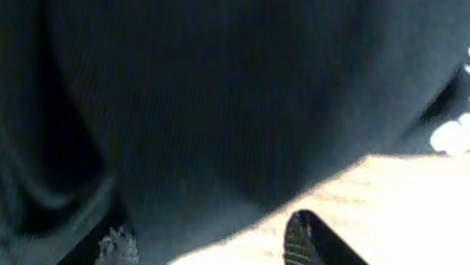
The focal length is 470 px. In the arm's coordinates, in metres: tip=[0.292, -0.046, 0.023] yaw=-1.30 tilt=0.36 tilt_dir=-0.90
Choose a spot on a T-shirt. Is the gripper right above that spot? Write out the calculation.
T-shirt: at (152, 7)
Going straight down, the gripper lands at: (187, 197)
Gap right in the picture ~ -0.005 m
Gap up in the picture ~ 0.043 m
Picture right, in the arm's axes = (cos(yaw), sin(yaw)) = (cos(-1.30), sin(-1.30)) = (0.267, -0.964)
Picture up, in the arm's axes = (-sin(yaw), cos(yaw)) = (0.964, 0.267)
Move = gap right * picture right + gap up * picture up = -0.005 * (0.267, -0.964) + 0.043 * (0.964, 0.267) = (0.040, 0.016) m
Target = tip + move = (0.292, -0.046) + (0.040, 0.016) = (0.332, -0.030) m
Length of the move = sqrt(0.040**2 + 0.016**2) = 0.043 m
Lined up (within 0.02 m)? 0.043 >= 0.02, so no
